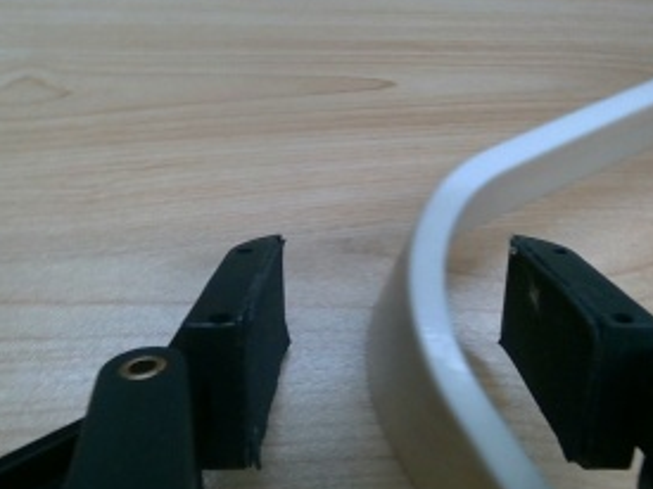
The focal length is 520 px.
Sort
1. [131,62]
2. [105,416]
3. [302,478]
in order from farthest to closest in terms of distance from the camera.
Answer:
[131,62]
[302,478]
[105,416]

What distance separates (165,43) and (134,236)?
0.228 ft

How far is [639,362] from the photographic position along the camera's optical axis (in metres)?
0.066

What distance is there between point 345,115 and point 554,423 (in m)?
0.101

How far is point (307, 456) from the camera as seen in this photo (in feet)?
0.320

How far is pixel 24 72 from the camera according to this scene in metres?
0.145

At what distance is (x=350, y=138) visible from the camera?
144mm

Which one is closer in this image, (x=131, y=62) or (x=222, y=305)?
(x=222, y=305)

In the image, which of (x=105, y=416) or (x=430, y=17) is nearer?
(x=105, y=416)

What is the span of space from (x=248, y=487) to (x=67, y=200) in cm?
7.8

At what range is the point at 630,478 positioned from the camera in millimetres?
90

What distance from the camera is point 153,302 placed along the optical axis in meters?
0.112

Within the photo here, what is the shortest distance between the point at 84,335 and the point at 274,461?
0.152 feet

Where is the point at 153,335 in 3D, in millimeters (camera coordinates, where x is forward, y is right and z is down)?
(108, -36, 19)

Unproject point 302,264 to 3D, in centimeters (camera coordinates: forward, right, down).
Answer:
(12.1, -0.5, 0.5)

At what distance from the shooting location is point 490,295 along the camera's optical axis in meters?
0.121

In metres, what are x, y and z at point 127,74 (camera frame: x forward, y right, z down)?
(0.149, -0.057, -0.048)

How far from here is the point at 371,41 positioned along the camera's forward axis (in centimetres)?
16.9

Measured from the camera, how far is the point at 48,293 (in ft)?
0.364

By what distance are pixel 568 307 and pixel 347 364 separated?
1.95 inches

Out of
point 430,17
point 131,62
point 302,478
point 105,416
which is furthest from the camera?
point 430,17

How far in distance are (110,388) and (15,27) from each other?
0.140 metres

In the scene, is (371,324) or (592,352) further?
(371,324)
